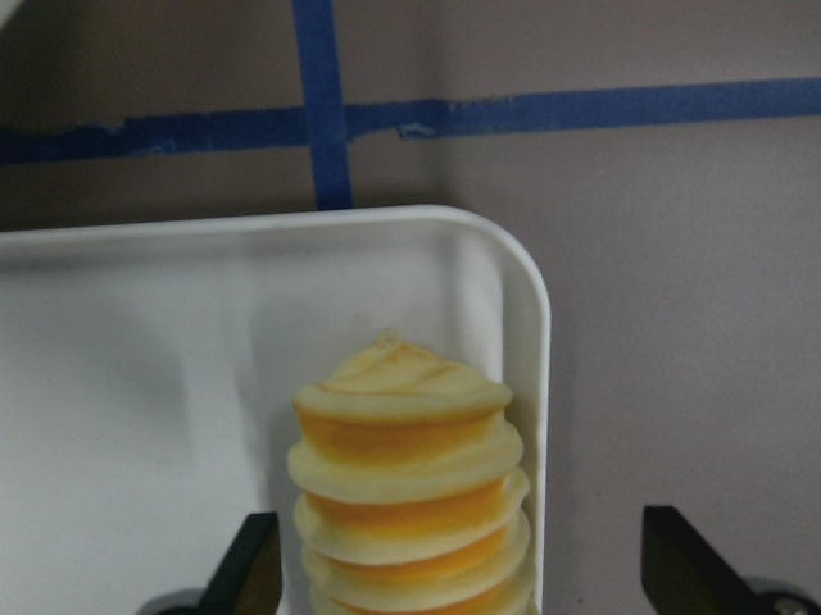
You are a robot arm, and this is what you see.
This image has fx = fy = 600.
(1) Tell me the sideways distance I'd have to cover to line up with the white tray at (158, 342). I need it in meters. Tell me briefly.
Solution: Roughly 0.086 metres left.
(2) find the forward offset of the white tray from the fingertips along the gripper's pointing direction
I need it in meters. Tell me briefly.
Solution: Approximately 0.018 metres.
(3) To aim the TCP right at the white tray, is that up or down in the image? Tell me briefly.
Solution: I'd say up.
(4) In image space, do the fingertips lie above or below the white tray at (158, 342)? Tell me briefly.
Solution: In the picture, the fingertips are below the white tray at (158, 342).
